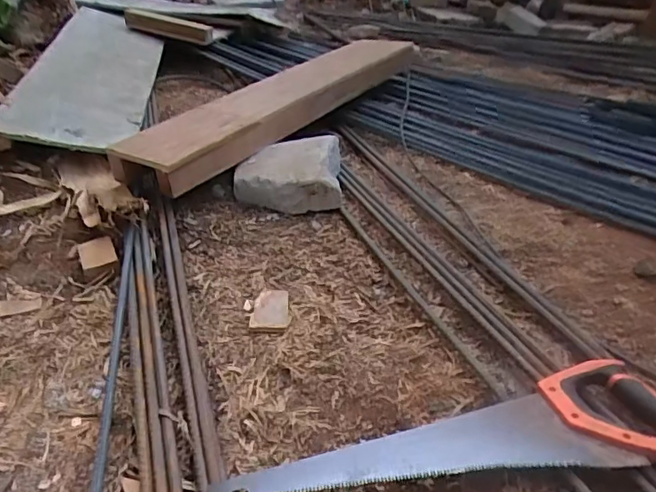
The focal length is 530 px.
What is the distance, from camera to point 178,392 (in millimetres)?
650

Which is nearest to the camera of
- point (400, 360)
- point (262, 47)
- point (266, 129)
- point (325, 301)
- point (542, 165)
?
point (400, 360)

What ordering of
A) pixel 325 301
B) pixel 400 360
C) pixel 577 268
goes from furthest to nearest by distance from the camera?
1. pixel 577 268
2. pixel 325 301
3. pixel 400 360

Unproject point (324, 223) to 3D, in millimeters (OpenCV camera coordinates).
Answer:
(-7, -44, 1014)

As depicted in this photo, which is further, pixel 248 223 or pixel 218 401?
pixel 248 223

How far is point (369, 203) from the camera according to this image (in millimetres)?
1083

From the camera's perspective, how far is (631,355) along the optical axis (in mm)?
774

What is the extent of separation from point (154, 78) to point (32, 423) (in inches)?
43.41

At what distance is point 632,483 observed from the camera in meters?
0.580

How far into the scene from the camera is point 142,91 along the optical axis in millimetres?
1343

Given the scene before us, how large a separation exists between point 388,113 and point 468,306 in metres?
0.756

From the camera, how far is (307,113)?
130.6cm

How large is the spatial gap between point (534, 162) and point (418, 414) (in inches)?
32.45

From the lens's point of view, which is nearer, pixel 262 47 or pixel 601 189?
pixel 601 189

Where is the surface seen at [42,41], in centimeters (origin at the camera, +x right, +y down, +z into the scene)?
(-86.9, -62.2, 158.6)

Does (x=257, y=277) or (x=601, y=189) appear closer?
(x=257, y=277)

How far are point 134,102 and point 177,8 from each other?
532mm

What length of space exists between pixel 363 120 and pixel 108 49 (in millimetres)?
715

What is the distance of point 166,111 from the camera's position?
1413 mm

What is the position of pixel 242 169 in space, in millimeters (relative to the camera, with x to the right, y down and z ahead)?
(-167, -148, 1029)

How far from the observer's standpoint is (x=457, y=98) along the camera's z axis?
4.845 ft

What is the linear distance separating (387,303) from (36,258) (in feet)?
1.926

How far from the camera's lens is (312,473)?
54.2 cm
